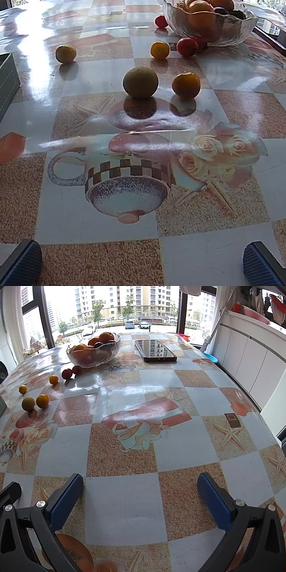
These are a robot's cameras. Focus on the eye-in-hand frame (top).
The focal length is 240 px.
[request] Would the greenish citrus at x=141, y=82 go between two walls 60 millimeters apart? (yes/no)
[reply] yes
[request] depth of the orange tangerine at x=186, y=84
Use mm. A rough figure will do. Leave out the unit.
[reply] 176
